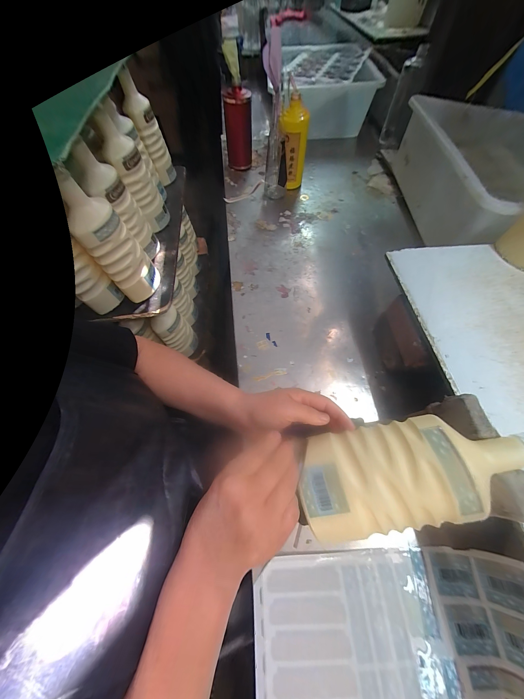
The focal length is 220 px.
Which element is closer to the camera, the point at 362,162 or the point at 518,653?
the point at 518,653

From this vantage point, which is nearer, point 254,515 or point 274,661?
point 254,515

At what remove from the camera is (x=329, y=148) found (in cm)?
73.8

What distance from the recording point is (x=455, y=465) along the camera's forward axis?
0.693 feet

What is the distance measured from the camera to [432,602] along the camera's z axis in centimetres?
28.6

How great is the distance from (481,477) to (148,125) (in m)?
0.86

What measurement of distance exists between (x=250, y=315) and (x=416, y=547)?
1.541 ft

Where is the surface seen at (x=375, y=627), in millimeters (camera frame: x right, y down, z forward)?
(143, 348, 277)

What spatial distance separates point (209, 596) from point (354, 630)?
0.763ft

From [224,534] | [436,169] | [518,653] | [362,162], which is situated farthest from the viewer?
[362,162]

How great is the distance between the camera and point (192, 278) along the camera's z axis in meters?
0.79

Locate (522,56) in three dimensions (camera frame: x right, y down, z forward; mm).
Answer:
(752, -845, 639)

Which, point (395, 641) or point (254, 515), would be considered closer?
point (254, 515)

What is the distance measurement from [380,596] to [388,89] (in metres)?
1.28

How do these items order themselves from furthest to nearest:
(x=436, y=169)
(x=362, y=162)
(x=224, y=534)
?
(x=362, y=162) > (x=436, y=169) > (x=224, y=534)

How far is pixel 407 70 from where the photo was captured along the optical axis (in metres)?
0.62

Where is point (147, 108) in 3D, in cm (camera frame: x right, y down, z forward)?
(-26.0, -54.8, 50.4)

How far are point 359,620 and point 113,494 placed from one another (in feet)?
1.13

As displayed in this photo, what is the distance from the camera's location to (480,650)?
26.6 centimetres

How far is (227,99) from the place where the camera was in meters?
0.52

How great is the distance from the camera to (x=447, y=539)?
315 mm

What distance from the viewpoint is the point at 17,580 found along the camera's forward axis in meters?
0.14

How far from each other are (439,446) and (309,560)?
0.24m
